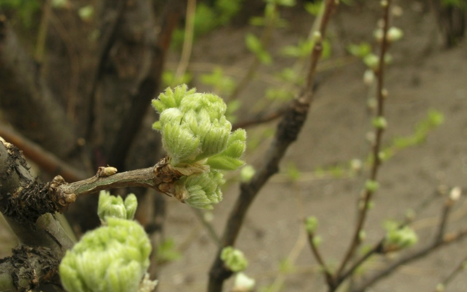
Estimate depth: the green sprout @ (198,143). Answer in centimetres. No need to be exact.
The green sprout @ (198,143) sits about 16 centimetres away.
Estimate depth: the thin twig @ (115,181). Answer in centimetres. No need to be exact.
The thin twig @ (115,181) sits about 16 centimetres away.
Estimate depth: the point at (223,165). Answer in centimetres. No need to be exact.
The point at (223,165) sits about 18 centimetres away.
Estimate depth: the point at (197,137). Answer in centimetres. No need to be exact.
The point at (197,137) sits about 16 centimetres away.
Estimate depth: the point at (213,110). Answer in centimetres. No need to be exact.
The point at (213,110) sits about 17 centimetres away.
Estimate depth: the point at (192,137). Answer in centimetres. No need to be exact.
The point at (192,137) sits about 16 centimetres away.
